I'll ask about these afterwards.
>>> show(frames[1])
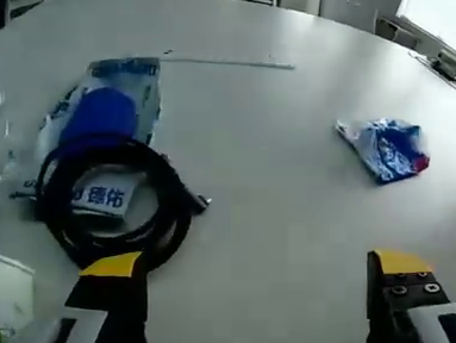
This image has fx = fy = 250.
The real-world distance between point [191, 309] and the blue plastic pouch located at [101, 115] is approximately 19.3 cm.
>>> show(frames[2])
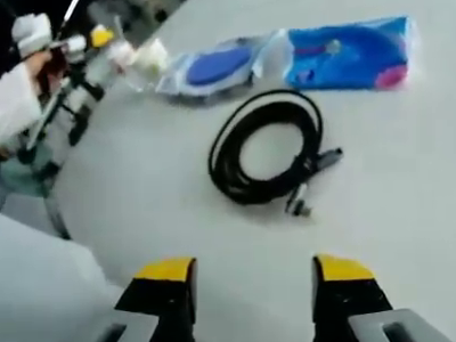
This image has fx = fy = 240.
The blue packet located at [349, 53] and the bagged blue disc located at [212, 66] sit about 19.4 cm from each other.
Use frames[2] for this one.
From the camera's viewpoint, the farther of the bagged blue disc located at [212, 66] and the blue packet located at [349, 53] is the bagged blue disc.
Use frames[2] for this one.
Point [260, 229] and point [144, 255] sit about 13.8 cm from each other.
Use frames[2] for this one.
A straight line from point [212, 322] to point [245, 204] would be 10.0 cm long.
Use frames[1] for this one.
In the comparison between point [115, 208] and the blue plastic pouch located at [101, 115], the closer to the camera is point [115, 208].
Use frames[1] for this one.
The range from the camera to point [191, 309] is 14.3 cm.
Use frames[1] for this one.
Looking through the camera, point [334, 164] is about 25.8 cm away.
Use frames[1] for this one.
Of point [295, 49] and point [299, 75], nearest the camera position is point [299, 75].
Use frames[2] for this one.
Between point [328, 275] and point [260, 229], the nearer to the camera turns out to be point [328, 275].
